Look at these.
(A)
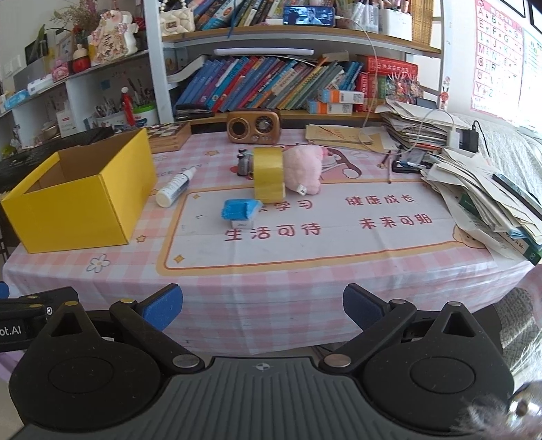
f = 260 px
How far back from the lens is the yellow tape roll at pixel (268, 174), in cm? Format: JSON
{"value_cm": 35.9}
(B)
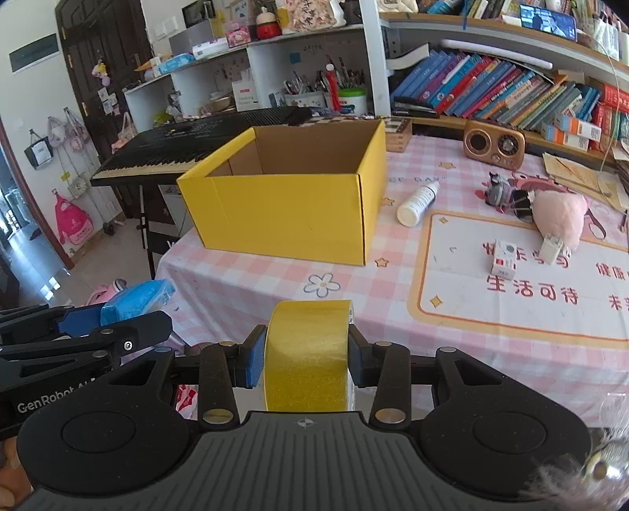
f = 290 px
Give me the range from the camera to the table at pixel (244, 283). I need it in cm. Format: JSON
{"value_cm": 35.2}
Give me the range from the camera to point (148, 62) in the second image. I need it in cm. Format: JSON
{"value_cm": 96.6}
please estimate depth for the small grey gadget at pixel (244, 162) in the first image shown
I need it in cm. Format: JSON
{"value_cm": 47.6}
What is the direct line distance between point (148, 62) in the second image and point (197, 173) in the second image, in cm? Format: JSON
{"value_cm": 113.1}
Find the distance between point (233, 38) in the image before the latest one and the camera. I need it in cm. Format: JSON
{"value_cm": 64.3}
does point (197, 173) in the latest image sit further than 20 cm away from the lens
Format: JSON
{"value": true}
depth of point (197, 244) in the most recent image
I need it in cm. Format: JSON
{"value_cm": 43.5}
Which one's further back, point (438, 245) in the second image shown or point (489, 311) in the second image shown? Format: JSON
{"value": "point (438, 245) in the second image shown"}
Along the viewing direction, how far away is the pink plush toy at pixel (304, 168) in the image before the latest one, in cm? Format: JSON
{"value_cm": 39.5}
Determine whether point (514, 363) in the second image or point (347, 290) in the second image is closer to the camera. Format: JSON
{"value": "point (514, 363) in the second image"}
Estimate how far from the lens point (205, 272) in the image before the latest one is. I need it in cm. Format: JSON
{"value_cm": 30.0}
